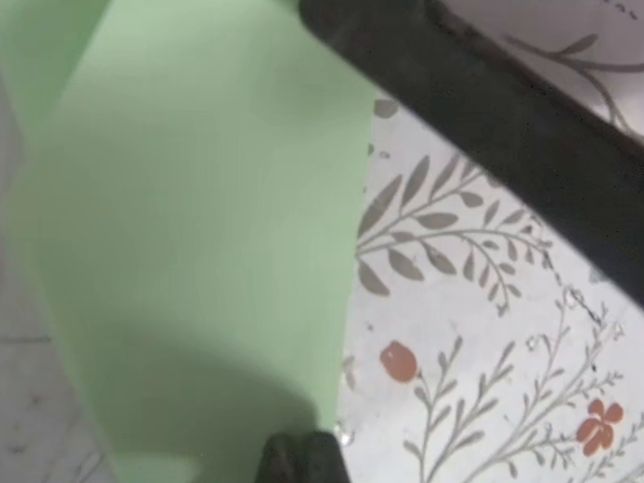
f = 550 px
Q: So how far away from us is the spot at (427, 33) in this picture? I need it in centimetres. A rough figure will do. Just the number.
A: 6
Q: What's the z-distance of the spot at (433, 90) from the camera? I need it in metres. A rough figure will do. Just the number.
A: 0.06
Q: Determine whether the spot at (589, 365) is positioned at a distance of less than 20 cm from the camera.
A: Yep
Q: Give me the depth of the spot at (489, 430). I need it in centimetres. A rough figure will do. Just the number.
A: 13
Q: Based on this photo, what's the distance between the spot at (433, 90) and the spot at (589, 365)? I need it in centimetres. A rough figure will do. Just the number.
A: 10
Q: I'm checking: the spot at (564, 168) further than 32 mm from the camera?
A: Yep
